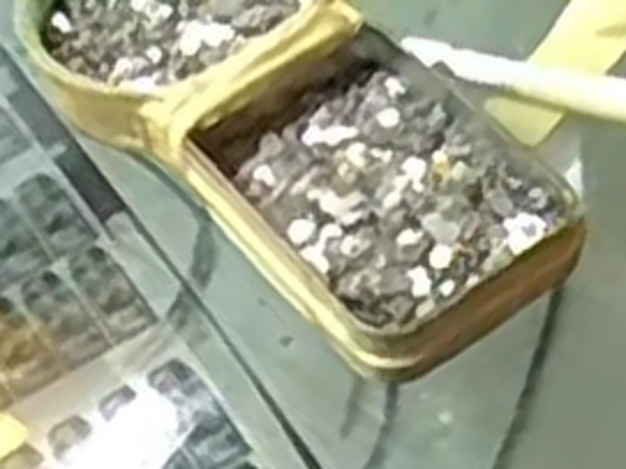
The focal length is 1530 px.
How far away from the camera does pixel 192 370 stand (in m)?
0.335

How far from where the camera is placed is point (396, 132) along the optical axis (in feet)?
1.224

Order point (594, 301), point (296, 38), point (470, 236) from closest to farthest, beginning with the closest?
point (470, 236), point (296, 38), point (594, 301)

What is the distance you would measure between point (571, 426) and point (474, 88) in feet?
0.524

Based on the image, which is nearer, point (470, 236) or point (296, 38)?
point (470, 236)

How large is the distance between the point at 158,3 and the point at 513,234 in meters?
0.129

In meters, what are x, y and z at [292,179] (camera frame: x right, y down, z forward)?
(-0.005, -0.013, 0.370)

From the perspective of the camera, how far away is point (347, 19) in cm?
38.2

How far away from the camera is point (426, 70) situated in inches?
15.13

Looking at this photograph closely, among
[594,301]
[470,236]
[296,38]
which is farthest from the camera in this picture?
[594,301]

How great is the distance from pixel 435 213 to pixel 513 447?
0.565 feet

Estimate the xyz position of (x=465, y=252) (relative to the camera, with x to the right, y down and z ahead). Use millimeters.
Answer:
(34, 4, 342)

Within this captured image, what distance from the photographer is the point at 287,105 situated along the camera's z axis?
39.0cm

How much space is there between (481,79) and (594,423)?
161 mm

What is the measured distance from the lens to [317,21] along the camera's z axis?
38.3 cm

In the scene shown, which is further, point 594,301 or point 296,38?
point 594,301

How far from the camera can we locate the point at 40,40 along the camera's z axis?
1.332 feet

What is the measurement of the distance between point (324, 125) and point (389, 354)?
0.259 feet

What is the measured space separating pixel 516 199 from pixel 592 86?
40 mm

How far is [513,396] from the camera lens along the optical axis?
0.503 metres

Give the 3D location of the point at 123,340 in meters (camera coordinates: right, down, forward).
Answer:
(-0.042, 0.023, 0.342)

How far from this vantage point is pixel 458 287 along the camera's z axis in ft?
1.105
